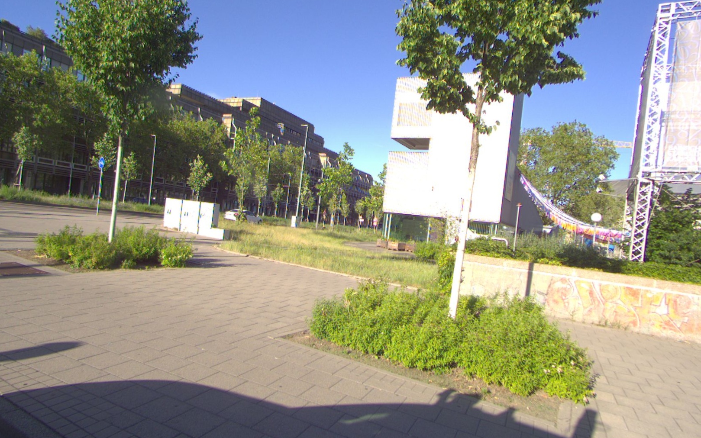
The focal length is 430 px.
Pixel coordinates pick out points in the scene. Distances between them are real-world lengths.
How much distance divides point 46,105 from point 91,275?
2264 inches

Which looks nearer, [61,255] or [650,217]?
[61,255]

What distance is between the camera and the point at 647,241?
14.3m

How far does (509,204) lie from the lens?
34398 millimetres

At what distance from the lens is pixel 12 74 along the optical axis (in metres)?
48.5

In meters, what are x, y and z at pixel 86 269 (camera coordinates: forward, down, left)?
(7.41, 0.86, 4.64)

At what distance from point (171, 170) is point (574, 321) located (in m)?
71.1

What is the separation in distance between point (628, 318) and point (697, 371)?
2.15m

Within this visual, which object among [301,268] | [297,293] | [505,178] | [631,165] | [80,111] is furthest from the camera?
[80,111]

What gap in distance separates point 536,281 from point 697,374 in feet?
10.3

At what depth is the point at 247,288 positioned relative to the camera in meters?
7.40

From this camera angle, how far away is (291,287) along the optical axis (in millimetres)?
7946

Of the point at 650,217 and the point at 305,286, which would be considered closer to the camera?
the point at 305,286

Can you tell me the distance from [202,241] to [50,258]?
7677 millimetres

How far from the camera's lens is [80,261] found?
742 cm

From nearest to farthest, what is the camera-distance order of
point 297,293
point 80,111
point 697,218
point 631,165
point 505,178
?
point 297,293 < point 697,218 < point 631,165 < point 505,178 < point 80,111

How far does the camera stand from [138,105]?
28.9 ft

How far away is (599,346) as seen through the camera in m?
6.11

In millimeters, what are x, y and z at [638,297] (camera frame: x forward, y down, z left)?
(7515, 1324, -5026)

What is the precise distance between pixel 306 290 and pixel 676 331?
633 cm

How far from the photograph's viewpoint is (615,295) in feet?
25.2

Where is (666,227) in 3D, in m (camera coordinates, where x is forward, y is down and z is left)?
(14.10, 0.29, -10.27)

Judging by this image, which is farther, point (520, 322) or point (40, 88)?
point (40, 88)
